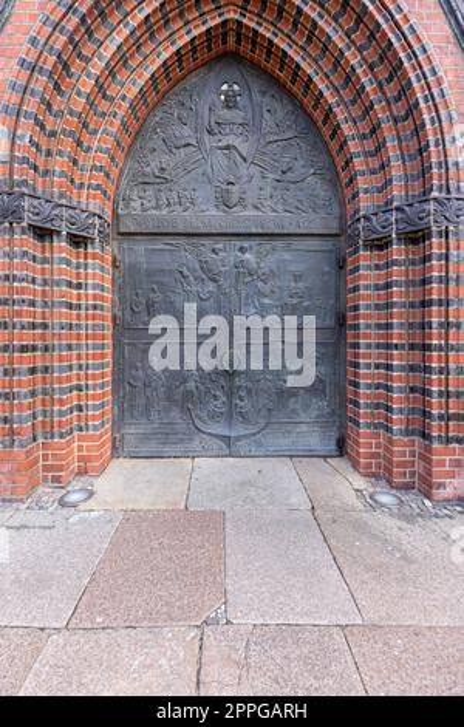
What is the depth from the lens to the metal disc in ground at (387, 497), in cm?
310.9
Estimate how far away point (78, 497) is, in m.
3.10
